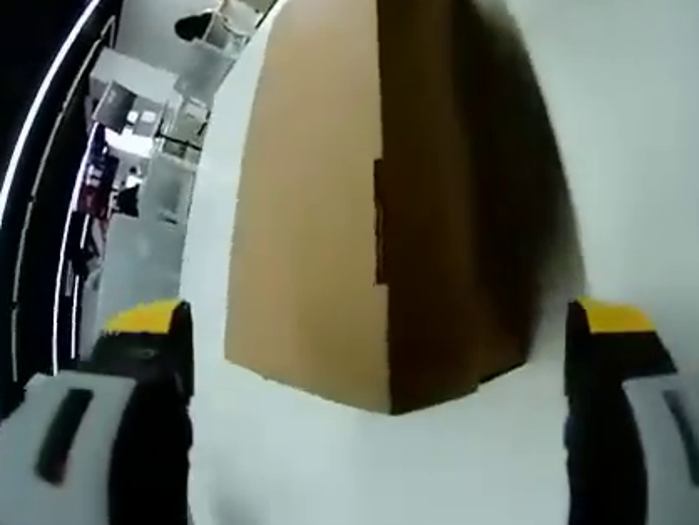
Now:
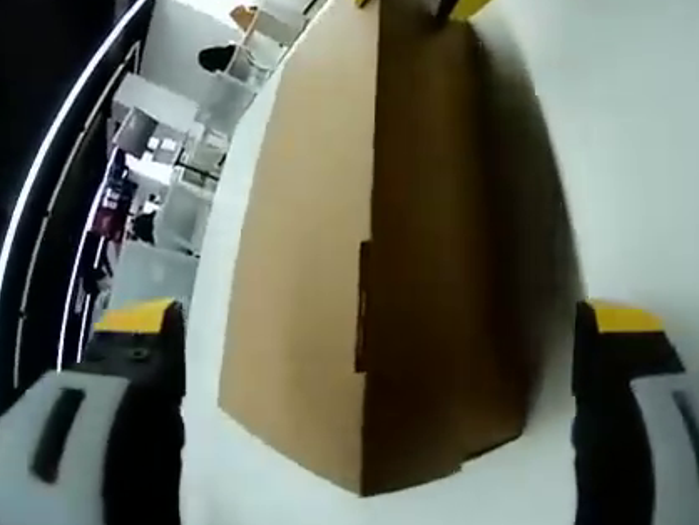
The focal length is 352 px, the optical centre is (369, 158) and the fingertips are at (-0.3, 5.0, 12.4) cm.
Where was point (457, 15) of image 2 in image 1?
out of view
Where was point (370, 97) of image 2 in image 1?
[372, 42]
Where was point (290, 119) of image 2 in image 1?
[284, 67]
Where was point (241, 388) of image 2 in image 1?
[250, 338]
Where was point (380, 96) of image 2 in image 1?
[381, 41]
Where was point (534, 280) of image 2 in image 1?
[529, 222]
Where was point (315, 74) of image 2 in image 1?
[309, 23]
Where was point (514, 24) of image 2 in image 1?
out of view
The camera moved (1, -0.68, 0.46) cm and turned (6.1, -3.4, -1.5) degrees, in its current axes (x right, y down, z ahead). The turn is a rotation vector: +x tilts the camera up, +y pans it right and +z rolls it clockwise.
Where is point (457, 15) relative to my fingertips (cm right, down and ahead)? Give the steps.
In image 1: out of view, so can't triangulate
Depth: about 20.1 cm
Right of the camera: about 5.4 cm
Down from the camera: about -8.8 cm
From the fingertips = (right, down, depth) - fingertips = (5.4, -8.8, 20.1) - (-0.3, 5.0, 12.4) = (5.7, -13.8, 7.7) cm
Is that point where the fingertips would close? no
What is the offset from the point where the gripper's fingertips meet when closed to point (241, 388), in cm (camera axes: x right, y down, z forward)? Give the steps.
In image 1: (250, 338)
Lens distortion: too large to triangulate
Depth: about 14.8 cm
Right of the camera: about -6.8 cm
Down from the camera: about 12.2 cm
From the fingertips = (right, down, depth) - fingertips = (-6.8, 12.2, 14.8) - (-0.3, 5.0, 12.4) = (-6.5, 7.2, 2.4) cm
Is that point where the fingertips would close? no
